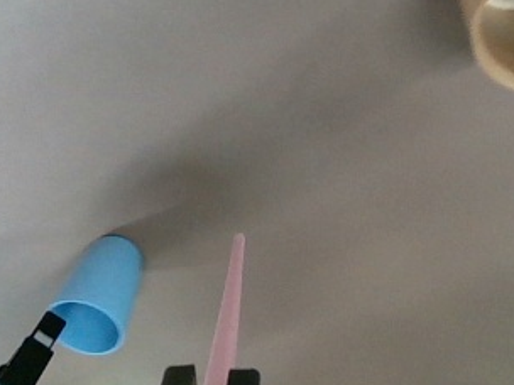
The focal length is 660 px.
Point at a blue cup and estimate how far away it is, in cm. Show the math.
Position in the image: (95, 303)
Endpoints: (78, 352), (113, 235)
Apparent size = √((113 − 78)² + (352 − 235)²) = 122 px
True size ≈ 11.8 cm
Distance = focal length × true size / apparent size = 660 × 11.8 / 122 = 63.8 cm
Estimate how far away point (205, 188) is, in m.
0.627
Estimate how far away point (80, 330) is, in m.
0.642
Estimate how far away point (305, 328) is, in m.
0.727
